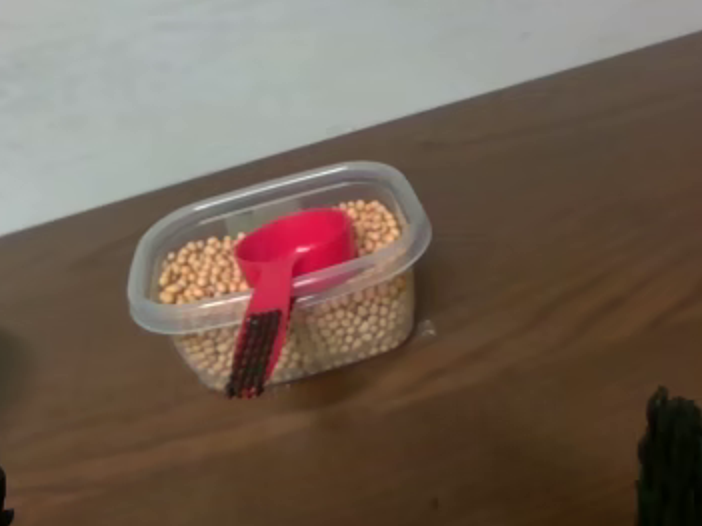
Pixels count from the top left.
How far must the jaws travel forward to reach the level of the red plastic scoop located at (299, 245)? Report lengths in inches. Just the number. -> 9.8
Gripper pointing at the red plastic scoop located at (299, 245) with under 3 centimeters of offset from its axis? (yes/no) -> No
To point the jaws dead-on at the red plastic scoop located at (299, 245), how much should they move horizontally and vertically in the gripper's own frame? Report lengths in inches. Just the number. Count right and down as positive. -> (-0.2, 3.0)
